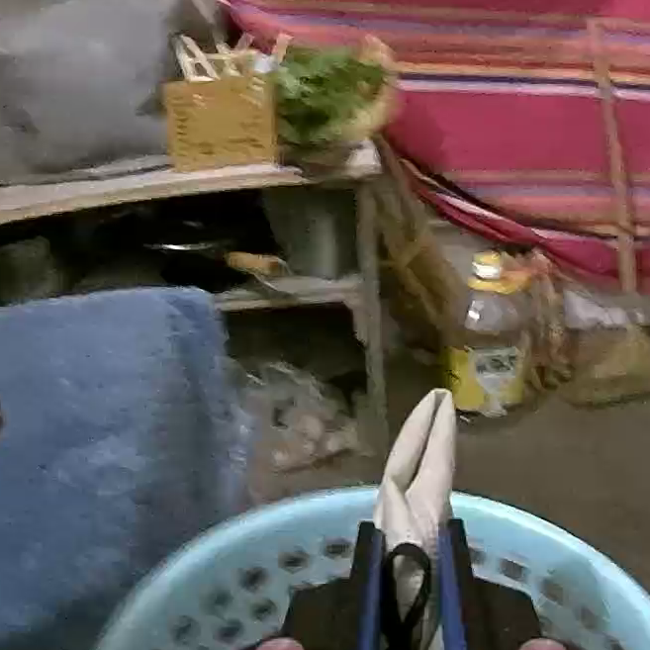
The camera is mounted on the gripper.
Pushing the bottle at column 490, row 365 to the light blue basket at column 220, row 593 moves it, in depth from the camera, closer
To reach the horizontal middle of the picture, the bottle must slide left.
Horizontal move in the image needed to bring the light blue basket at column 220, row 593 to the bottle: right.
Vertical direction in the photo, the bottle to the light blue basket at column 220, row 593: down.
